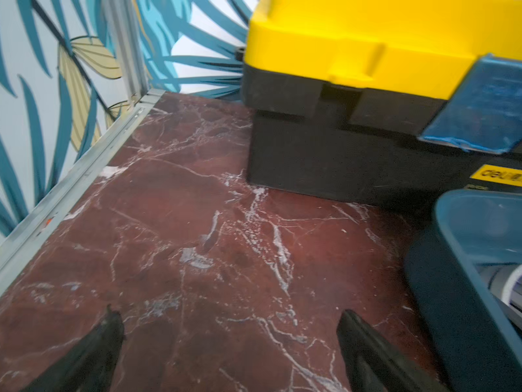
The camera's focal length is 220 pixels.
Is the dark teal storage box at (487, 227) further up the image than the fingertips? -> Yes.
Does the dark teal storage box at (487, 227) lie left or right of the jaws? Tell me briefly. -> Confirmed: right.
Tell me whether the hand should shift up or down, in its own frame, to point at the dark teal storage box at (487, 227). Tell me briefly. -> Shift down.
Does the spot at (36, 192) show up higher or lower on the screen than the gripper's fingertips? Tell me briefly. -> The spot at (36, 192) is higher in the image.
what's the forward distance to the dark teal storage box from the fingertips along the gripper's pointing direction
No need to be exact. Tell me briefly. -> 102 mm forward.
